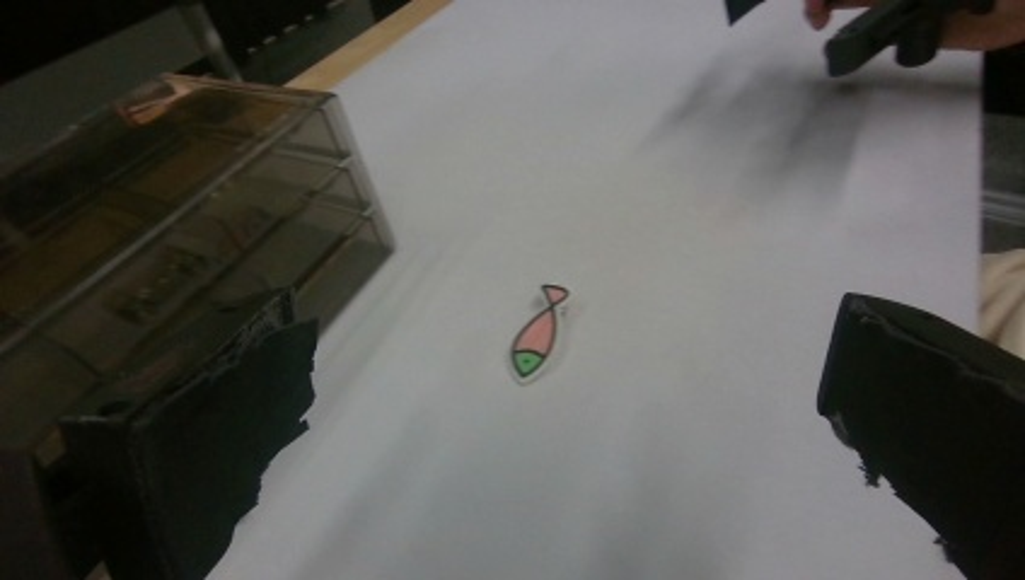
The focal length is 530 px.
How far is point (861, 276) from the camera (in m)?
0.27
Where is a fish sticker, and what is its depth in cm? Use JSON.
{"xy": [533, 349], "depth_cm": 26.1}
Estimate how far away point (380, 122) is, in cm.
43.9
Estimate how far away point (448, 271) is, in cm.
31.0
